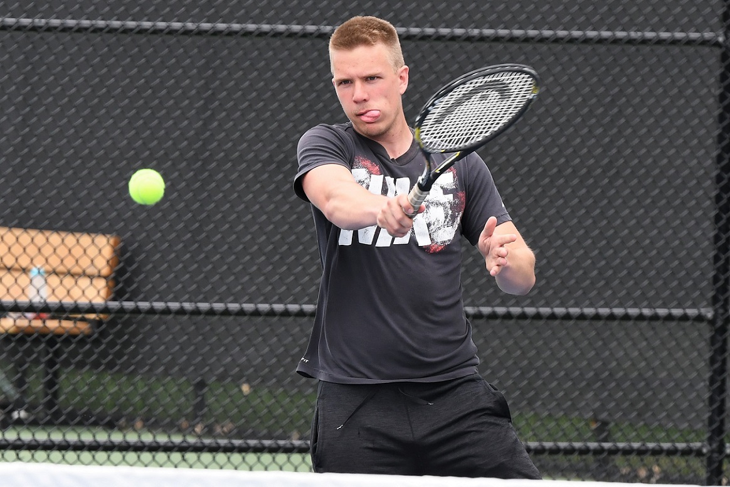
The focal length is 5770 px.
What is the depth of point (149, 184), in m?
10.72
